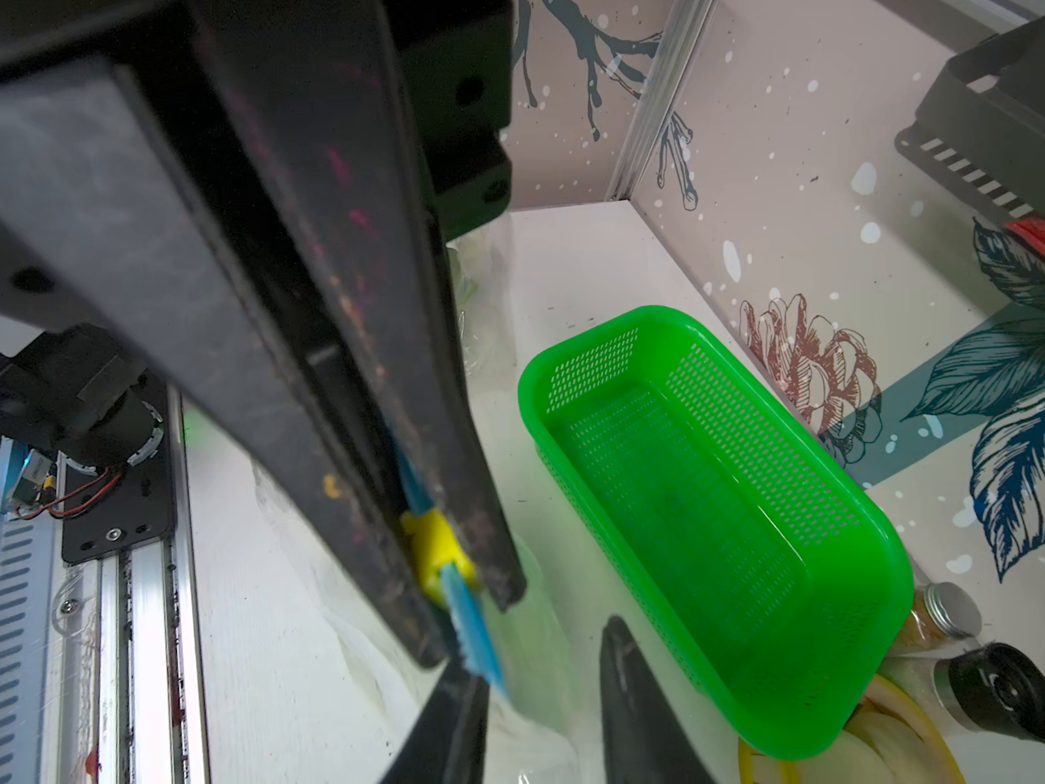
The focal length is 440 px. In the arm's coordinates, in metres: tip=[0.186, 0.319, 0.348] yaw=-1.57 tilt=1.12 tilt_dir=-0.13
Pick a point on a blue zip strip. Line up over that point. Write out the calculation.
Blue zip strip: pixel (475, 638)
Spot straight below the gripper: (439, 709)
Offset right in the image ~ -0.018 m (as if seen from straight overhead; perspective puts the point's pixel right of the landing spot)
Offset up in the image ~ -0.005 m (as if seen from straight overhead; perspective puts the point's pixel above the landing spot)
Image right, in the arm's axes = (cos(yaw), sin(yaw)) = (cos(-1.57), sin(-1.57)) = (0.001, -1.000)
Image up, in the arm's axes = (-sin(yaw), cos(yaw)) = (1.000, 0.001)
Move = offset right * image right + offset up * image up = -0.018 * (0.001, -1.000) + (-0.005) * (1.000, 0.001) = (-0.005, 0.018) m
Goal = tip + move = (0.186, 0.319) + (-0.005, 0.018) = (0.181, 0.337) m
Distance to move = sqrt((-0.005)**2 + 0.018**2) = 0.019 m
Lined up to begin with (within 0.02 m)? 0.019 < 0.02, so yes
